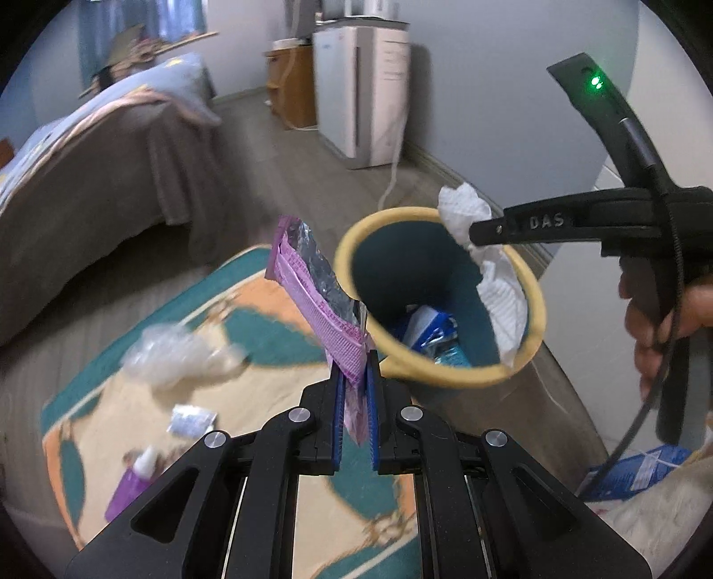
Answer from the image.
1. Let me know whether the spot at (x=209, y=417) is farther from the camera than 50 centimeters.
No.
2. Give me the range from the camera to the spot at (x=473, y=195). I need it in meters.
I'd say 0.200 meters.
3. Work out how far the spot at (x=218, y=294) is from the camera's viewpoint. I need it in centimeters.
Looks like 30.9 centimeters.
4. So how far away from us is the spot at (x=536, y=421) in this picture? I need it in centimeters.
Somewhere near 42.6 centimeters.
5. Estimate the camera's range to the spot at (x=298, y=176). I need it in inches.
37.4 inches.
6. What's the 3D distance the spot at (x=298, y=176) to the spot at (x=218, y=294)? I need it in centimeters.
Straight line: 78.0 centimeters.
